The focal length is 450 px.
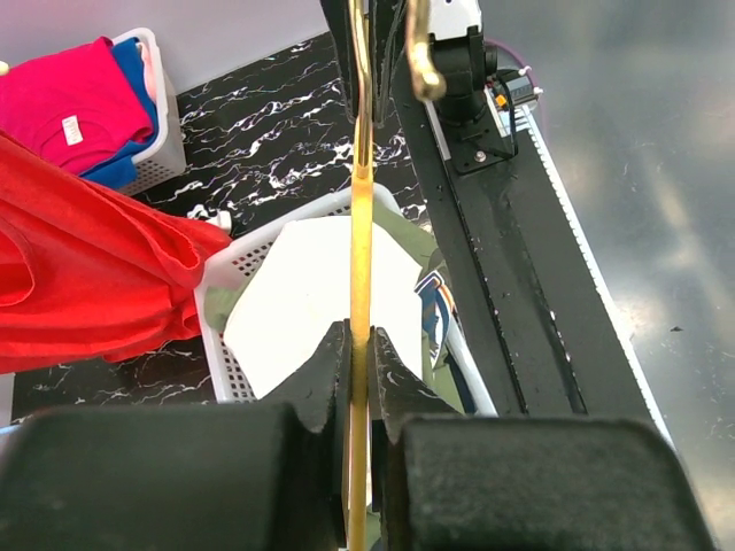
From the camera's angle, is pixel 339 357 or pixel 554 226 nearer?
pixel 339 357

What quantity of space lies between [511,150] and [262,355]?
0.410 m

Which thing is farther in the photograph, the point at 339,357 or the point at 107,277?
the point at 107,277

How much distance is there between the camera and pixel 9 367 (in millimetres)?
561

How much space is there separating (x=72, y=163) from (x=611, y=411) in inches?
31.53

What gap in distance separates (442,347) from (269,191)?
39.7cm

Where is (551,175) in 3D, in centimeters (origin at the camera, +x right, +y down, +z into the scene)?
(23.3, -13.4, 56.9)

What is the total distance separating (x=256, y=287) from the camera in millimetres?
439

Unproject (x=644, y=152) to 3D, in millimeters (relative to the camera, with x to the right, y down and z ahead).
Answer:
(342, -158, 549)

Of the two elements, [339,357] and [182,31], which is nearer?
[339,357]

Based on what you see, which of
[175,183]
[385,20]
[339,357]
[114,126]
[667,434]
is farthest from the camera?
[175,183]

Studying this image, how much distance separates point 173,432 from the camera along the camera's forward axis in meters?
0.033

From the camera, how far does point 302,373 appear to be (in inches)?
4.00

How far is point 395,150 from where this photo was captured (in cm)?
64.8

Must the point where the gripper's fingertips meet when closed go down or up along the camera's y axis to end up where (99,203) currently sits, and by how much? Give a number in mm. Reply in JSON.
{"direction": "up", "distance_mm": 88}

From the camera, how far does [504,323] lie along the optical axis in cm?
53.2

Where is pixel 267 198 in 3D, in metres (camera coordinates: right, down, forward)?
(-0.156, -0.125, 0.683)

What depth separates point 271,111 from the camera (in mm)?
734

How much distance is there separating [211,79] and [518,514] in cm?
90.2

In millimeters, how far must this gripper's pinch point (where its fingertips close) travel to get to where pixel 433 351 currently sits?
255

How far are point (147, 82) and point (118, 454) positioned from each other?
0.805 meters

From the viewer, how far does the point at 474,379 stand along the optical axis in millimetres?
422

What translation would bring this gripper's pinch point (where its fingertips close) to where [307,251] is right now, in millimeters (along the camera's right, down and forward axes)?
(-58, -46, 282)

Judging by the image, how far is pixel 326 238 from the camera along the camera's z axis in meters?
0.435

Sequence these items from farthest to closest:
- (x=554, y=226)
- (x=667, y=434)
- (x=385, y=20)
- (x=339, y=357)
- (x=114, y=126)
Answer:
(x=114, y=126), (x=554, y=226), (x=667, y=434), (x=385, y=20), (x=339, y=357)

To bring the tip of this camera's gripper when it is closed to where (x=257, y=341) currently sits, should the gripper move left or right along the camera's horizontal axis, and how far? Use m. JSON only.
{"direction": "left", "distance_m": 0.104}

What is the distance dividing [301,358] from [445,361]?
14.6 centimetres
